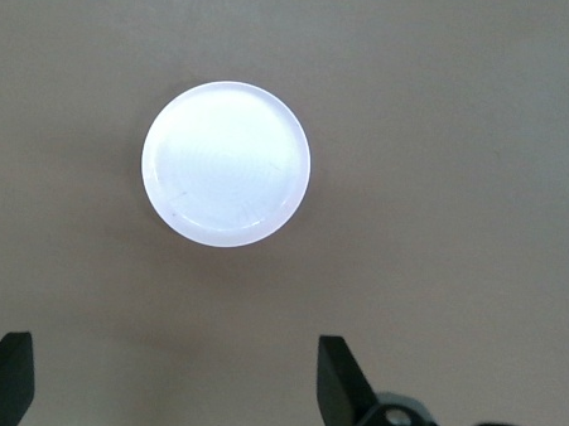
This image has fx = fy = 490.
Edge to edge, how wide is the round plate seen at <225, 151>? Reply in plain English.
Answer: 7.3 in or so.
